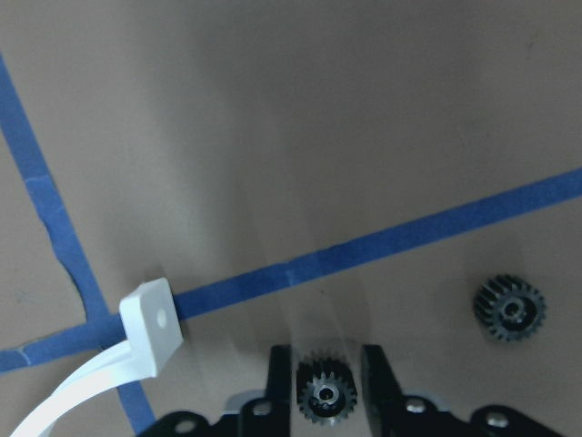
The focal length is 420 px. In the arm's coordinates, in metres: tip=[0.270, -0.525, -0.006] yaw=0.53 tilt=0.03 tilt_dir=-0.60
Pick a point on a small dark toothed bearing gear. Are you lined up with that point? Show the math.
Small dark toothed bearing gear: pixel (510, 307)
Going straight down, the gripper lands at: (326, 371)
Offset right in the image ≈ 0.066 m
Offset up in the image ≈ 0.025 m
Image right, in the arm's axes = (cos(yaw), sin(yaw)) = (cos(0.53), sin(0.53)) = (0.863, 0.506)
Image up, in the arm's axes = (-sin(yaw), cos(yaw)) = (-0.506, 0.863)
Move = offset right × image right + offset up × image up = 0.066 × (0.863, 0.506) + 0.025 × (-0.506, 0.863) = (0.044, 0.055) m
New position = tip + move = (0.270, -0.525) + (0.044, 0.055) = (0.314, -0.470) m
Length of the move = √(0.044² + 0.055²) = 0.070 m
Lined up (within 0.02 m)? 0.070 ≥ 0.02, so no
